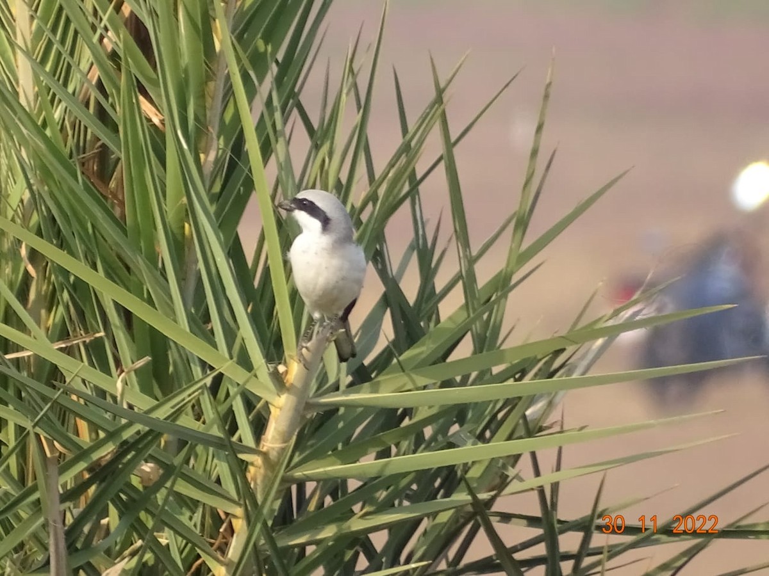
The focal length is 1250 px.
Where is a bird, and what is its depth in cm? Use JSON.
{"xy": [327, 262], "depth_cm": 103.2}
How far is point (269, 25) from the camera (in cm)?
107.7
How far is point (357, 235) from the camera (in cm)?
106.6
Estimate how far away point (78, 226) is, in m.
0.990
